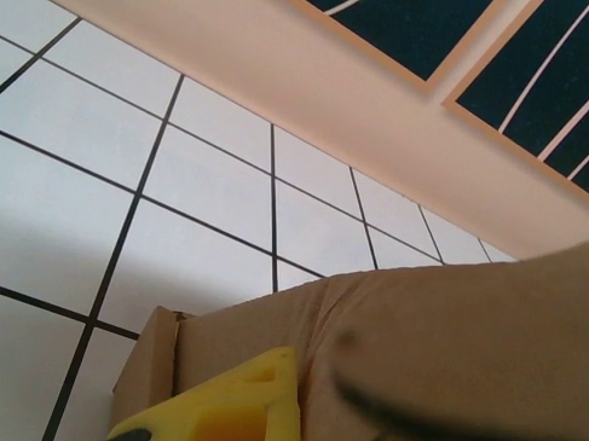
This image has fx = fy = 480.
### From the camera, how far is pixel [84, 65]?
36.3 cm

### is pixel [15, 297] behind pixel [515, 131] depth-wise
no

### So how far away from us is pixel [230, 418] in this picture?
7.3 cm

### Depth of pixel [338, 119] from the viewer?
53.1 cm

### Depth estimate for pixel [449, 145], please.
56.1 cm

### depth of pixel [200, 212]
31.9 cm

